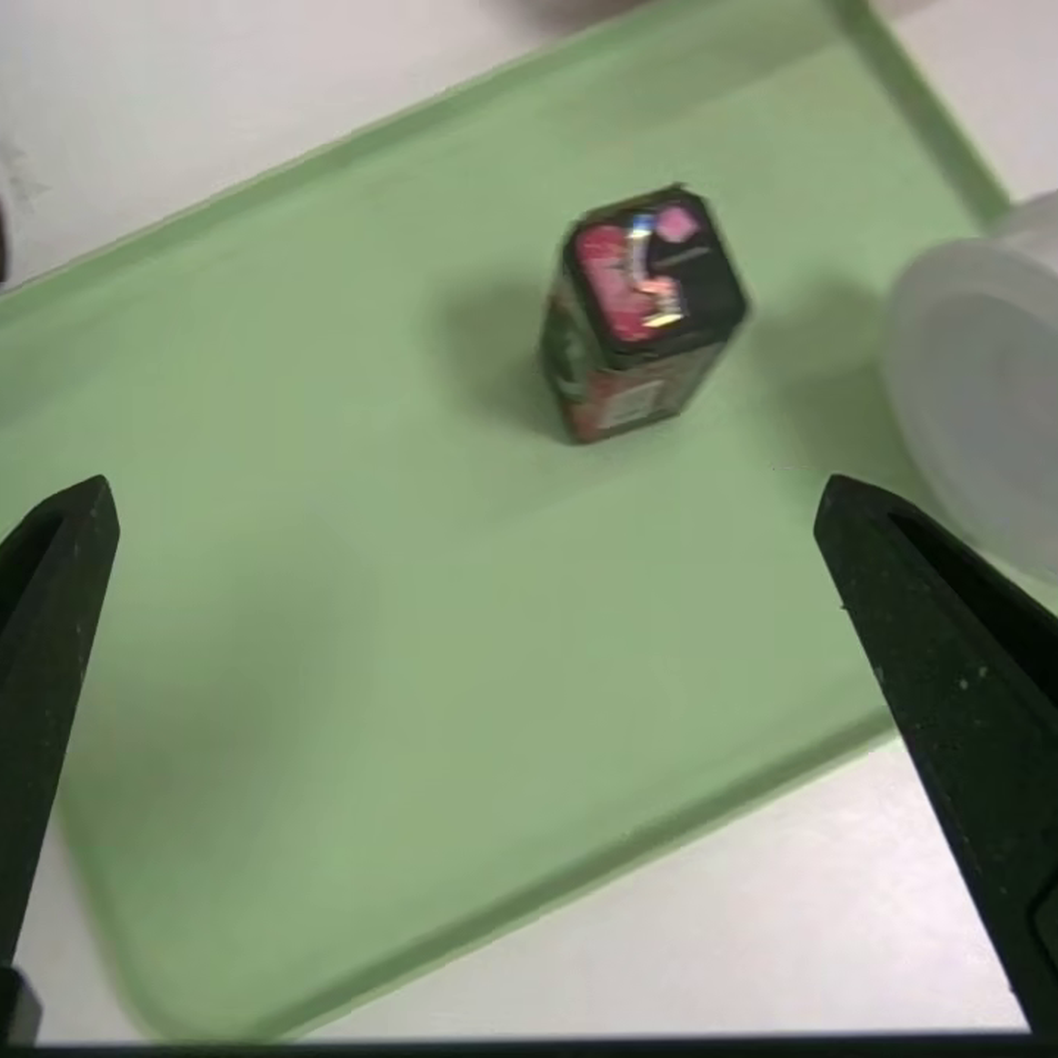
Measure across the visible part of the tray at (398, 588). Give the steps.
True size ≈ 27.4 cm
Opposite edges: (352, 136), (677, 841)
Size in the image = √((677 - 352)² + (841 - 136)²) = 776 px
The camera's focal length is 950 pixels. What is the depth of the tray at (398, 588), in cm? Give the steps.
Depth = focal length × true size / size in the image = 950 × 27.4 / 776 = 33.5 cm
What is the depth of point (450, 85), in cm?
36.8
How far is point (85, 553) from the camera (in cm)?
11.0
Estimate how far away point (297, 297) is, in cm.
34.9
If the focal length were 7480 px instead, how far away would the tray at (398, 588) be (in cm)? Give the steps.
Depth = focal length × true size / size in the image = 7480 × 27.4 / 776 = 264.1 cm
